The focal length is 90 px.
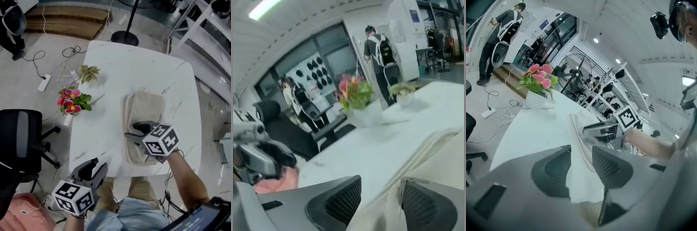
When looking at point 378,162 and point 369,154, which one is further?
point 369,154

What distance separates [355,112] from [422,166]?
0.731ft

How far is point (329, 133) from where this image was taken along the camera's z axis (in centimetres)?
56.5

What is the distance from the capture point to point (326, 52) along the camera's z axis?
9.200 ft

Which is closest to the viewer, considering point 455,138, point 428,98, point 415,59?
point 455,138

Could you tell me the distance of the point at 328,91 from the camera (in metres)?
3.178

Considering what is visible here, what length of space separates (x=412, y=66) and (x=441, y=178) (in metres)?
2.908

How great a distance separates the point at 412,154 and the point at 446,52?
182.88 inches

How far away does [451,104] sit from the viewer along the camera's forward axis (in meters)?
0.170

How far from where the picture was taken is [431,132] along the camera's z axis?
14.5 cm

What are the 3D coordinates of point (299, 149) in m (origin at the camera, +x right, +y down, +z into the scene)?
(-0.357, 0.227, 0.661)

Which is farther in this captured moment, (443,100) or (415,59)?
(415,59)

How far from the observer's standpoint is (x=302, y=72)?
9.826 feet

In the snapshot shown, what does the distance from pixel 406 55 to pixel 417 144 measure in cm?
280.5

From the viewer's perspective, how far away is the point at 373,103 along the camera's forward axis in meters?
0.252

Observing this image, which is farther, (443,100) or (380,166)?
(443,100)

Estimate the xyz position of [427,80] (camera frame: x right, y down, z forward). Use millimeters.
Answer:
(1871, -983, 1813)

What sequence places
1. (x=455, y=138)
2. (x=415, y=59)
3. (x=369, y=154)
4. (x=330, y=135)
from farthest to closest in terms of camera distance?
(x=415, y=59), (x=330, y=135), (x=369, y=154), (x=455, y=138)

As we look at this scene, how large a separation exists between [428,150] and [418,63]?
313.4cm

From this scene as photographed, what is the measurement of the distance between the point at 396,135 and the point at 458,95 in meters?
0.284

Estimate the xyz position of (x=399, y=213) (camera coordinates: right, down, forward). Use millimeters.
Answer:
(55, 128, 71)

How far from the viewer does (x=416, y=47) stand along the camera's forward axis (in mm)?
2161

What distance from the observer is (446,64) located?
2234 millimetres
